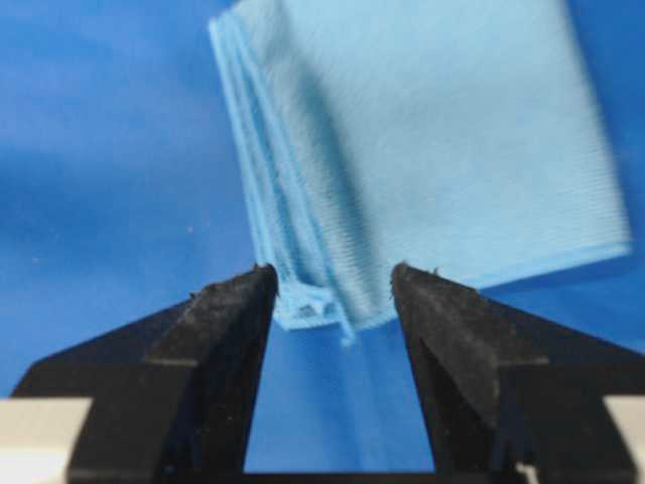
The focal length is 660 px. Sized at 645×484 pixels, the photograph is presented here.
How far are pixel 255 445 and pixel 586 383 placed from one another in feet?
0.716

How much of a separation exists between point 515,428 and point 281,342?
0.672 feet

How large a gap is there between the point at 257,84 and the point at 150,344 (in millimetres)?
208

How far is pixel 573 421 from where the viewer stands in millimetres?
76

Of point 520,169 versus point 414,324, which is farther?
point 520,169

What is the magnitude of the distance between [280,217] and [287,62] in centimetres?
6.7

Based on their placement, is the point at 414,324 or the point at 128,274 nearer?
the point at 414,324

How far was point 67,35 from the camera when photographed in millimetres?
310

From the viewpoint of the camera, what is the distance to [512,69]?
10.79 inches

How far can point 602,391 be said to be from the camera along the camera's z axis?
78mm

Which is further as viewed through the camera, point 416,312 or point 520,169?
point 520,169

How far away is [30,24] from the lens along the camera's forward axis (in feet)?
1.028

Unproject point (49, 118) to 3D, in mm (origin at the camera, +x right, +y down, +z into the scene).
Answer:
(-126, -62, 307)

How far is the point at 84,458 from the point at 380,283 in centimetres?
20.7

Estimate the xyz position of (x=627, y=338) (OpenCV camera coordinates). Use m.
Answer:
(0.125, 0.035, 0.264)

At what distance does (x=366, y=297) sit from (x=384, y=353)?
0.081 ft

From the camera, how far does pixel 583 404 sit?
0.077 metres

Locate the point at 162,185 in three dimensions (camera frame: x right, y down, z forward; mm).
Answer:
(-70, -30, 296)

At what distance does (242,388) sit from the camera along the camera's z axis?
12.6 cm

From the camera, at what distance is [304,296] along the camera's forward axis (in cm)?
27.6

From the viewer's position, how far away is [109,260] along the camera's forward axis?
29.6 cm
